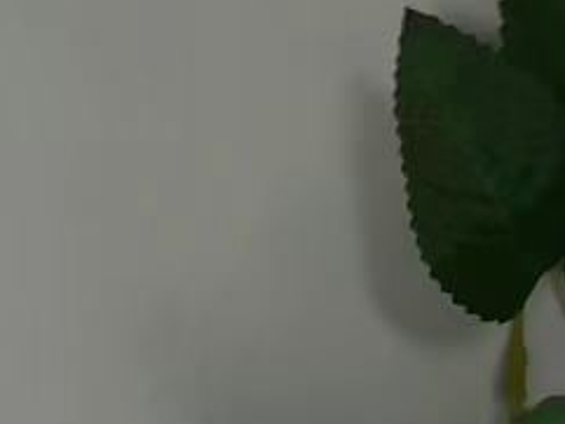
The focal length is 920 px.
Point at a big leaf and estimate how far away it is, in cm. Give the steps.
Location: (495, 179)
Opposite edges: (396, 89), (562, 254)
Size in the image = √((562 - 396)² + (254 - 89)²) = 234 px
Physical size ≈ 4.0 cm
Distance = focal length · physical size / size in the image = 920 · 4.0 / 234 = 15.7 cm
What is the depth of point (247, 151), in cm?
17.5
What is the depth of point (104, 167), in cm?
17.7
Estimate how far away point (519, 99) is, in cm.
14.7
